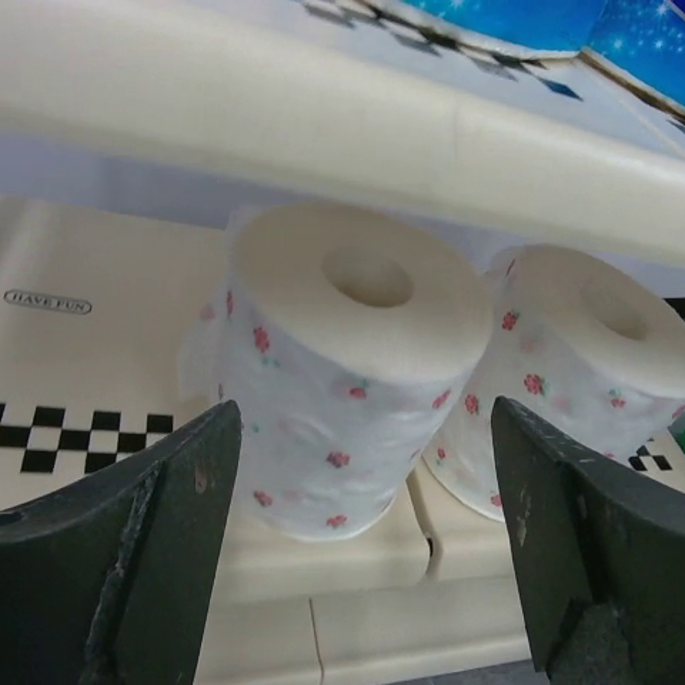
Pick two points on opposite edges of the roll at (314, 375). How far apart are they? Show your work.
Physical size ≈ 14.5 cm
Endpoints: (246, 505), (397, 222)
Apparent size = √((397 − 246)² + (505 − 222)²) = 321 px
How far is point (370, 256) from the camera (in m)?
0.234
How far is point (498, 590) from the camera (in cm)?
50.7
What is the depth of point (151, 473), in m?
0.096
